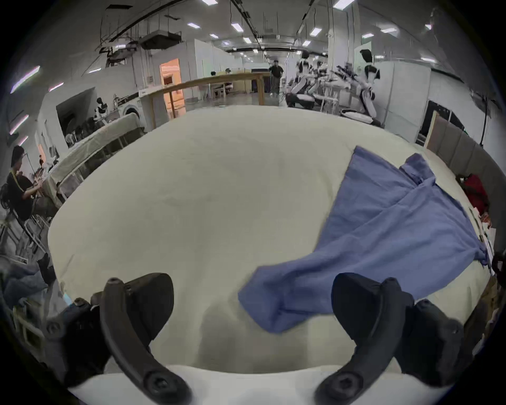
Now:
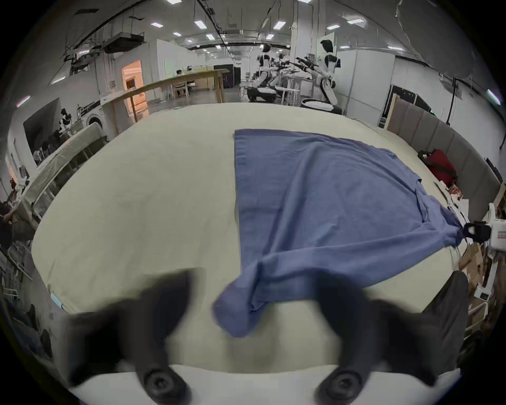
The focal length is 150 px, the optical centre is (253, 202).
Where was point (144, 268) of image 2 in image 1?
[211, 293]
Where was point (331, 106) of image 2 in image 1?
[371, 118]
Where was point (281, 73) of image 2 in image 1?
[319, 81]
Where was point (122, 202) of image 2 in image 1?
[172, 199]
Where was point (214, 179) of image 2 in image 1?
[290, 187]
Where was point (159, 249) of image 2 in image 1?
[234, 270]
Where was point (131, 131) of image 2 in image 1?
[174, 124]
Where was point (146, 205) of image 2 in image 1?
[207, 208]
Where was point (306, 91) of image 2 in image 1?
[344, 101]
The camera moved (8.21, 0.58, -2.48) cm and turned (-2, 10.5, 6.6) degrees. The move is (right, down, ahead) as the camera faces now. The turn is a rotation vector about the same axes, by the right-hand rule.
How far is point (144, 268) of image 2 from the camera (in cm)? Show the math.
Same point in image 1: (211, 293)
Lens distortion: too large to triangulate
Estimated depth ≈ 13.9 cm
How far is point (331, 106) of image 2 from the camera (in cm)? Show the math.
Same point in image 1: (371, 118)
Lens distortion: too large to triangulate
Estimated depth ≈ 193.0 cm
